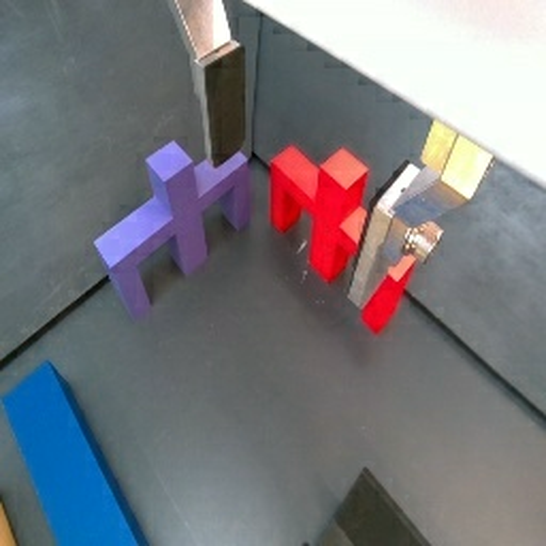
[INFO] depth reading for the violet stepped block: 30.3 centimeters
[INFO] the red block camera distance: 30.6 centimeters
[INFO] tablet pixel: Not visible
